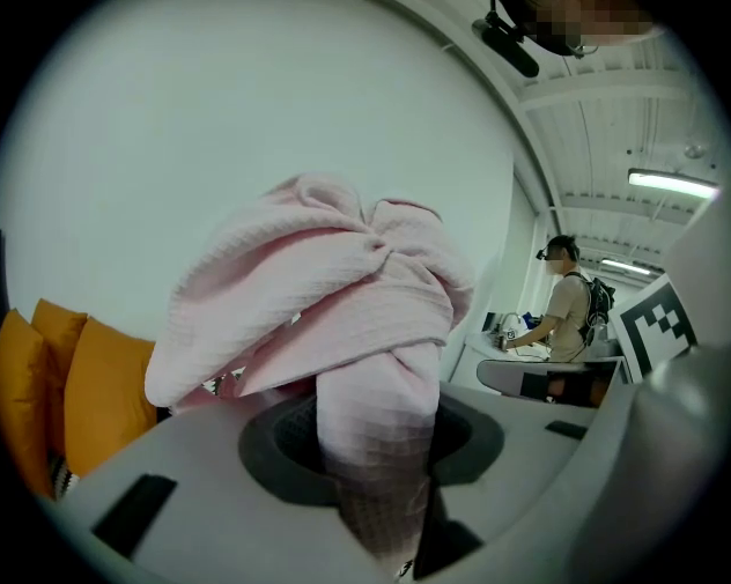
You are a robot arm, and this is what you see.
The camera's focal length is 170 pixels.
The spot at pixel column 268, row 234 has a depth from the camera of 7.2 cm.
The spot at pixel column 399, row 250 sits 8.5 cm from the camera.
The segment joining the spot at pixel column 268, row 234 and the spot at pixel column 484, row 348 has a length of 126.2 cm.
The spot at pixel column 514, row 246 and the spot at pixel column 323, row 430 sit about 220.0 cm from each other.
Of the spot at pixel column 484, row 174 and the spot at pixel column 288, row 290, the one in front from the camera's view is the spot at pixel column 288, row 290.
